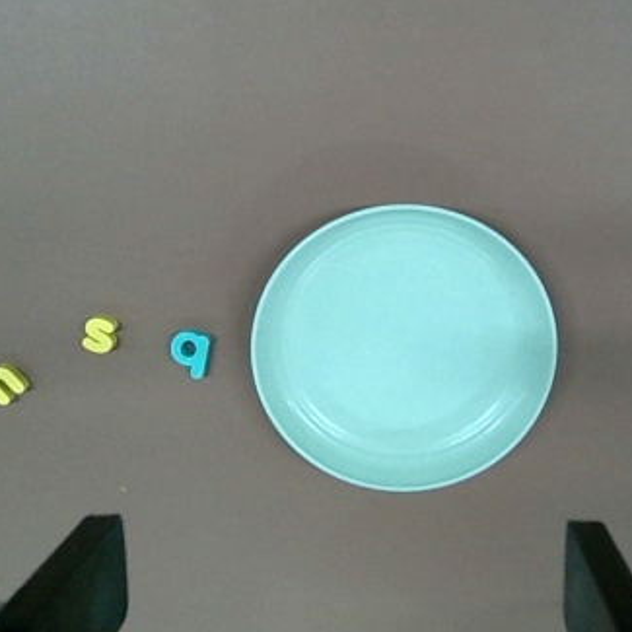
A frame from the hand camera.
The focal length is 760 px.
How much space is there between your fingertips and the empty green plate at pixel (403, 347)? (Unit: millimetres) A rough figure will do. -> 347
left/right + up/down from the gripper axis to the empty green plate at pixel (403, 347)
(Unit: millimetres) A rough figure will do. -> 15 to the right; 37 down
